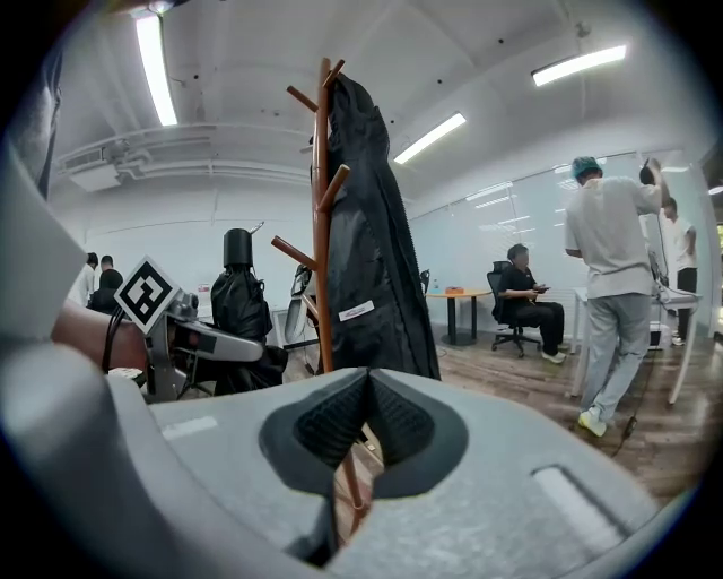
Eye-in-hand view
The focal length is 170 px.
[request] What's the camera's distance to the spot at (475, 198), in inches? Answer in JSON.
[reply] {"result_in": 102.5}
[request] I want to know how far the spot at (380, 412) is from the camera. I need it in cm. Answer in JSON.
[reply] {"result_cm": 8.3}
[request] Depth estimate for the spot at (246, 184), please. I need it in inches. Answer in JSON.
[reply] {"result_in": 91.8}
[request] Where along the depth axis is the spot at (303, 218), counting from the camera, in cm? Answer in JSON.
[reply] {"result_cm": 290.0}
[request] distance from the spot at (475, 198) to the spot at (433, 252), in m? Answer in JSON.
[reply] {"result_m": 1.348}
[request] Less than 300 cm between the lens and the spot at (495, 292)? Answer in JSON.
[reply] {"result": true}
